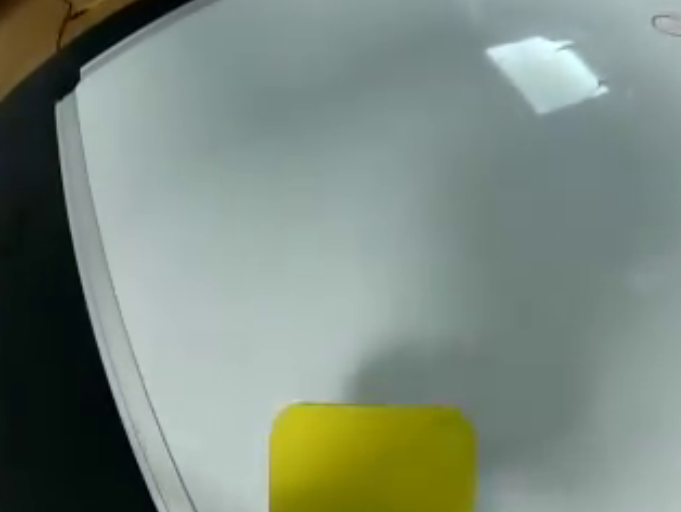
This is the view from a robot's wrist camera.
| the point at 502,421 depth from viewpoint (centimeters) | 15.5 |
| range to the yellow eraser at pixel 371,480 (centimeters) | 8.9 |
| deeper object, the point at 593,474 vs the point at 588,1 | point at 588,1 |
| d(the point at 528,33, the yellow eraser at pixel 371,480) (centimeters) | 24.0 |
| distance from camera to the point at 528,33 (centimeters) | 22.1 |
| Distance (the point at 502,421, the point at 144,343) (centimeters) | 15.4 |
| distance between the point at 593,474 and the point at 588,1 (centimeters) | 27.2 |
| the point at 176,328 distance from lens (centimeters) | 18.8 |
